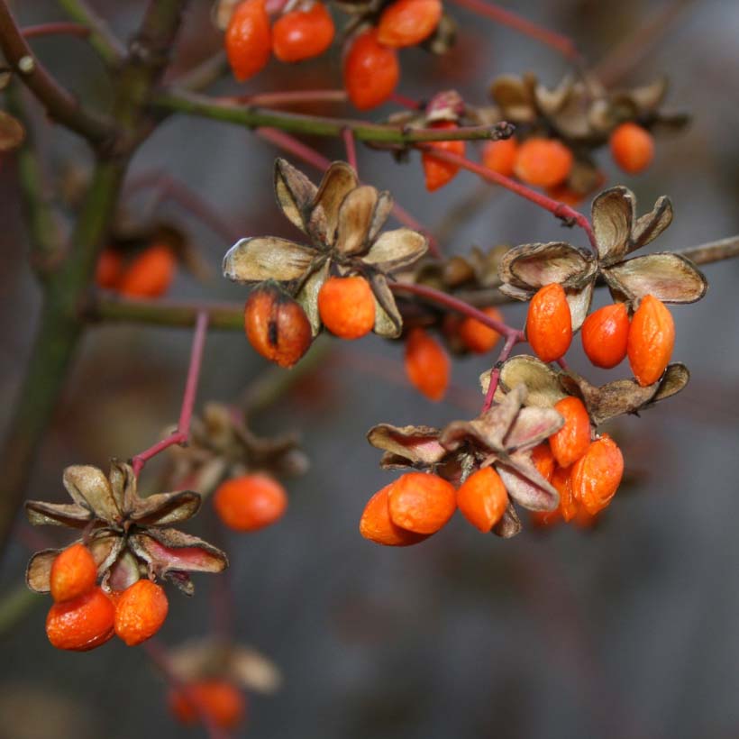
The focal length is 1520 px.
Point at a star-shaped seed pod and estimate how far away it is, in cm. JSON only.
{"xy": [606, 260], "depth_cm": 11.8}
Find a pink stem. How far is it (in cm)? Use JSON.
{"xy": [324, 164], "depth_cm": 13.7}
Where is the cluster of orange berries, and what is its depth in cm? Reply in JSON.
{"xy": [604, 333], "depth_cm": 11.5}
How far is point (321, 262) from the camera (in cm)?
11.9
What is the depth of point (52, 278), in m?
0.149
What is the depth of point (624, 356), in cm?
11.6
